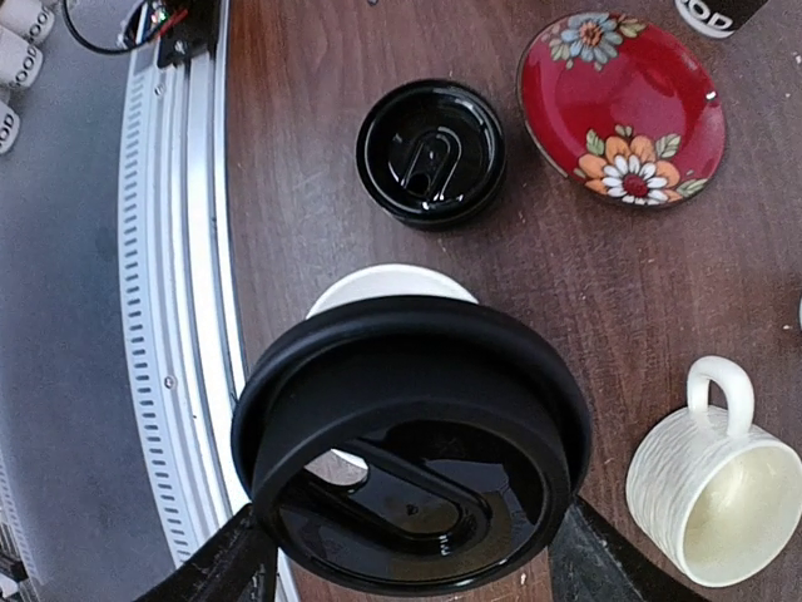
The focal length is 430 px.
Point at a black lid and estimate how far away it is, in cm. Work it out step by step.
Location: (430, 144)
Edge pixels: (357, 154), (504, 154)
Size in the image = 504 - 357 = 147 px
True size ≈ 8.7 cm
Distance from the camera = focal length × true size / size in the image = 430 × 8.7 / 147 = 25.4 cm
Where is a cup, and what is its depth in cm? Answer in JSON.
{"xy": [714, 485], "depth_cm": 21.8}
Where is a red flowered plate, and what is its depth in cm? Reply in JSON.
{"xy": [622, 107], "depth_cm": 25.5}
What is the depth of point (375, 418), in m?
0.071
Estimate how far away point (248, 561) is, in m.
0.076
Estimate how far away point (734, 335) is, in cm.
24.0
